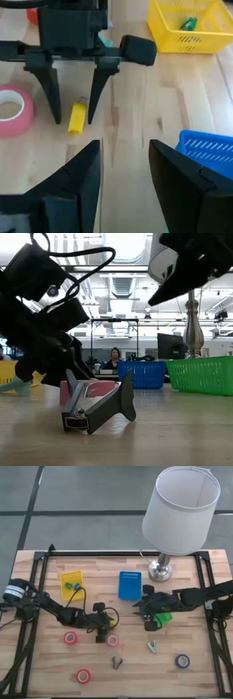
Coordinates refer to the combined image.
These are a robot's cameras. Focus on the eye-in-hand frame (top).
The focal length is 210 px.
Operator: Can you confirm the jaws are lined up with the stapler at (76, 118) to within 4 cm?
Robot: No.
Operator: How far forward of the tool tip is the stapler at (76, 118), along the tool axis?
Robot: 147 mm.
